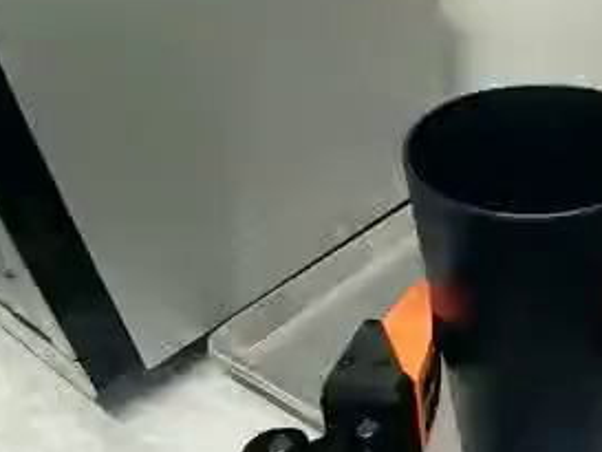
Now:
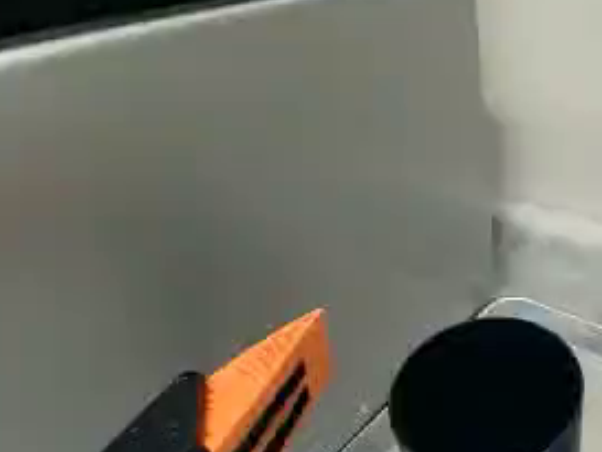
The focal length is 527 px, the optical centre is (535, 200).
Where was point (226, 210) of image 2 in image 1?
[244, 18]
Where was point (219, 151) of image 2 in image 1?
out of view
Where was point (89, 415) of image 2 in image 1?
[147, 140]
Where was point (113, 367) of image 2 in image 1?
[165, 109]
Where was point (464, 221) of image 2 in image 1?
[422, 95]
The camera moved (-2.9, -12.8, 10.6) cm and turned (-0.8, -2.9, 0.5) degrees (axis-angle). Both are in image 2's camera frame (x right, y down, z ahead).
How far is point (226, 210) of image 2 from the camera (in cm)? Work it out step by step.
In image 1: (244, 18)
Lens distortion: small
Corrected for the turn = (244, 18) rotated by (0.8, 2.9, -0.5) degrees = (275, 17)
Disparity in y = 17 − 210 = -193 px
Pixels from centre = 17 − 200 = -183 px
Depth = (focal length × move down − pixels from centre × move ahead) / disparity = (527 × (-12.8) − (-183) × 10.6) / (-193) = (-6745.6 − (-1939.8)) / (-193) = -4805.8 / (-193) = 24.9 cm
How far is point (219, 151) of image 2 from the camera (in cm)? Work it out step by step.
In image 1: out of view, so can't triangulate
Estimated depth ≈ 23.9 cm
